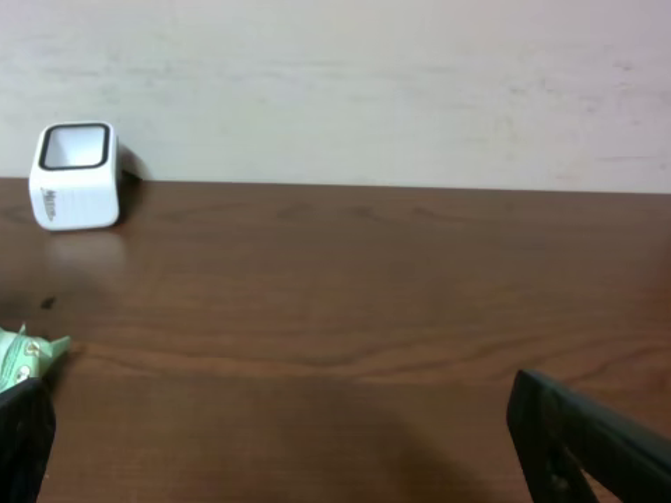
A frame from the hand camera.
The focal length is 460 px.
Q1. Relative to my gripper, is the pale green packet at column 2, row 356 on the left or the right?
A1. left

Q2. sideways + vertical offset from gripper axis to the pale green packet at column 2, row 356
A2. left 7.0 inches and down 4.5 inches

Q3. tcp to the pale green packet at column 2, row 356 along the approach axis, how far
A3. about 6.5 inches

